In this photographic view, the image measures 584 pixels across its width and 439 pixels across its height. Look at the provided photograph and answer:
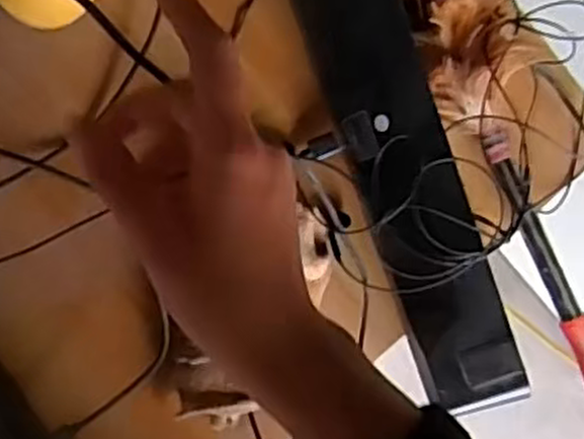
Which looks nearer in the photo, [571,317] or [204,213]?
[204,213]

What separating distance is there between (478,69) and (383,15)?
0.240ft

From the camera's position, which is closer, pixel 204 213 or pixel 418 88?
pixel 204 213

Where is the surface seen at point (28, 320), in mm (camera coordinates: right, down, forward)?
(-164, 63, 489)

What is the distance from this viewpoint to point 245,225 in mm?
273

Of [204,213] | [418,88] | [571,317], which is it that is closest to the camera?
[204,213]

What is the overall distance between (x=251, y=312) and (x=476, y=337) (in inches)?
9.53

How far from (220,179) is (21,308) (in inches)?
10.64

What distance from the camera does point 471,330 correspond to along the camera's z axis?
0.48m

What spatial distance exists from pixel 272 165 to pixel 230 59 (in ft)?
0.13

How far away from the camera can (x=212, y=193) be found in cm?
26.8

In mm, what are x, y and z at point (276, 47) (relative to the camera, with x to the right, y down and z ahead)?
(-10, -115, 538)

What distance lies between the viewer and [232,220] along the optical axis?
27.1 cm

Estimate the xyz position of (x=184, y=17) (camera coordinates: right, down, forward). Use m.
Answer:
(-0.039, -0.073, 0.290)

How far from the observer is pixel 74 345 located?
50.0cm

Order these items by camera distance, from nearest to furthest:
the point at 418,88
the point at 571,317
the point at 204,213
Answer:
the point at 204,213
the point at 418,88
the point at 571,317

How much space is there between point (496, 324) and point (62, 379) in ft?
0.90

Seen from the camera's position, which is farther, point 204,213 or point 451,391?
point 451,391

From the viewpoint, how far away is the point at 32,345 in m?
0.49

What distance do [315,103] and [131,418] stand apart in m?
0.24

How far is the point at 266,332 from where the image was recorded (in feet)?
0.92

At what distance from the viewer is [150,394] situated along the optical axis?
504 millimetres

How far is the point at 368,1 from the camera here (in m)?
0.49
